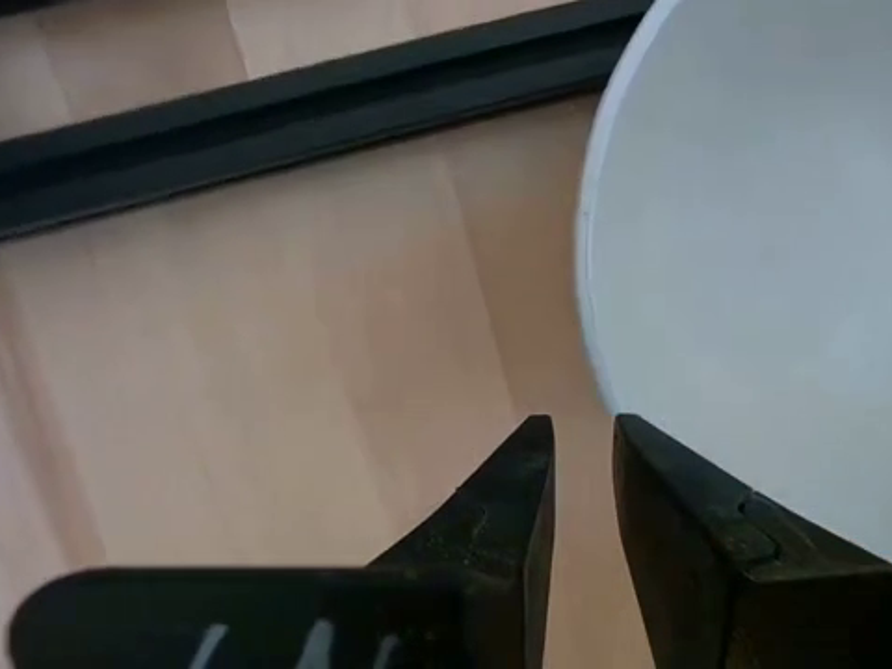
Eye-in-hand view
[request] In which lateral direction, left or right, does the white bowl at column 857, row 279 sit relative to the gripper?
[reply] Right.
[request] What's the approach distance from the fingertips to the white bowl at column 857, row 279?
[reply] Approximately 78 mm.
